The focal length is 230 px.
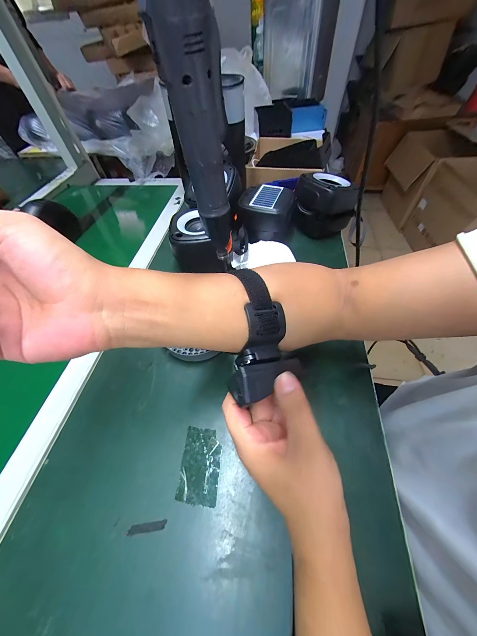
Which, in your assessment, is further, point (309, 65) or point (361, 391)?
point (309, 65)

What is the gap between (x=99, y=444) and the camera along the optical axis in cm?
28.1

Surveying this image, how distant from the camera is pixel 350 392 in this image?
0.300m

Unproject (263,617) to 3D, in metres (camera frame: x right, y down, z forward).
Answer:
(0.022, 0.260, 0.198)

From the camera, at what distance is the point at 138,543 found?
223mm

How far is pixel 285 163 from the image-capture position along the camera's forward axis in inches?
22.53

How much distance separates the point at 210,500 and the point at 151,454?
8.5 cm

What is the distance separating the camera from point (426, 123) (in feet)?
4.894

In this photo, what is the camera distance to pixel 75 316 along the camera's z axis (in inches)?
5.73

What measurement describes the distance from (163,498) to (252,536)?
9.9 centimetres

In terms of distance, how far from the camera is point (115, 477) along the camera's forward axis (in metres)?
0.259

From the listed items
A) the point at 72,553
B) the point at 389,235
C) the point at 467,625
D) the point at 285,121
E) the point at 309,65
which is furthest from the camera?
the point at 389,235

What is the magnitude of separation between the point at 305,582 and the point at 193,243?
0.399 meters

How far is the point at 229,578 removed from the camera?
0.207m

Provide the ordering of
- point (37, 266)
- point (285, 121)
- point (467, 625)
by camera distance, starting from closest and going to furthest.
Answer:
point (37, 266) < point (467, 625) < point (285, 121)

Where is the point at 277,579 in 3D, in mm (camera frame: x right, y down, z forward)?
(37, 242, 211)

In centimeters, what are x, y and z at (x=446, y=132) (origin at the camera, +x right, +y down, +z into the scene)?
(138.9, -123.8, 152.0)

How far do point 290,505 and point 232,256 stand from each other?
0.377m

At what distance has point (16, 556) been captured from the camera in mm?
220

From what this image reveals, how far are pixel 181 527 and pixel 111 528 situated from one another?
72 mm

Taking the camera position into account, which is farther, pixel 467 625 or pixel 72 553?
pixel 72 553

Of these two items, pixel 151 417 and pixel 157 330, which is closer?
pixel 157 330
